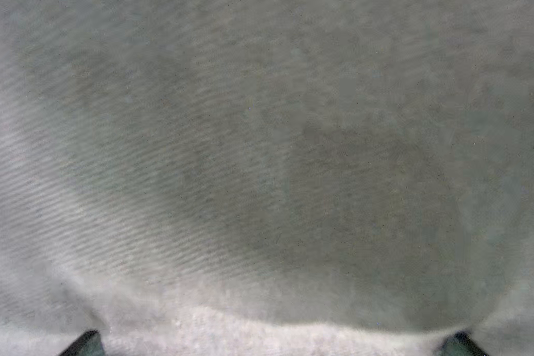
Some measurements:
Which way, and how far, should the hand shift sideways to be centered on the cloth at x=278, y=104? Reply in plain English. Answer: Roughly 0.4 cm to the right.
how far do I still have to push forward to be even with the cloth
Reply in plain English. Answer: The cloth: 2.4 cm.
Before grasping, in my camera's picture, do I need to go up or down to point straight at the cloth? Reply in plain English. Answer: That's a move up.
